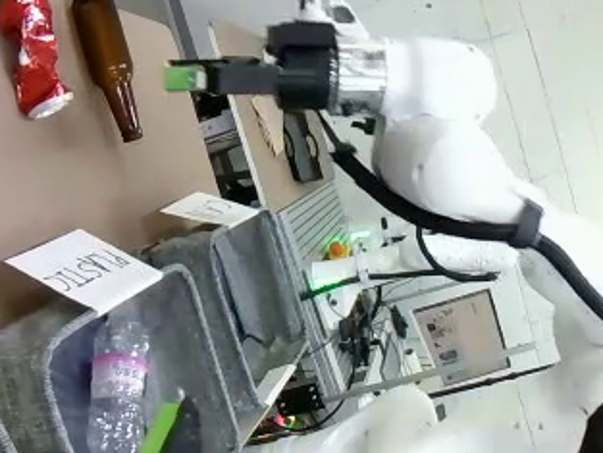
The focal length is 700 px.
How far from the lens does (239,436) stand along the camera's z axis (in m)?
0.751

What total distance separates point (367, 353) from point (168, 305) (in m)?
1.835

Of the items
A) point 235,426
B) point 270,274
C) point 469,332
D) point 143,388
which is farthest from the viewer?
point 469,332

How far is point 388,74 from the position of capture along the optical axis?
68.1cm

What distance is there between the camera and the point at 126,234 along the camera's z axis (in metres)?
0.820

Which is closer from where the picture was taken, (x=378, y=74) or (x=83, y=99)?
(x=378, y=74)

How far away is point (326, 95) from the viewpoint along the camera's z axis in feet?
2.257

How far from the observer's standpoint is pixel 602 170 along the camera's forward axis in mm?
3250

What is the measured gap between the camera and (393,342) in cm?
264.2

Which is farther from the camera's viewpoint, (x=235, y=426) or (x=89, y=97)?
(x=89, y=97)

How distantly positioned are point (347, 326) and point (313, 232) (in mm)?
339

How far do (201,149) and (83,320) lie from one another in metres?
0.643

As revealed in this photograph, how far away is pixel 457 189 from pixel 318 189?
1.929m

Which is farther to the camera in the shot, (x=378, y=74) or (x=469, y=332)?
(x=469, y=332)

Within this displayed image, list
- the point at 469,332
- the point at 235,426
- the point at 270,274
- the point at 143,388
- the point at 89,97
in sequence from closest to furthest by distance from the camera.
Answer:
1. the point at 143,388
2. the point at 235,426
3. the point at 89,97
4. the point at 270,274
5. the point at 469,332

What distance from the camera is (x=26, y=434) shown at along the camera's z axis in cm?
45.9

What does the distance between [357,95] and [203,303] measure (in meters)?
0.294

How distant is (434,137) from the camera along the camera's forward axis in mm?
668

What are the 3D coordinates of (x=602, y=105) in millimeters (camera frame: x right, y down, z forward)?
(1469, -609, 3185)

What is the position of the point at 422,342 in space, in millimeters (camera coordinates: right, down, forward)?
(497, 474, 2810)

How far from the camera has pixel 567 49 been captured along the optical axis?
3.157m

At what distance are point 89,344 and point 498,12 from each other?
299.9 cm

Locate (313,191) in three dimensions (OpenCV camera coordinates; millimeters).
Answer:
(41, -124, 2493)
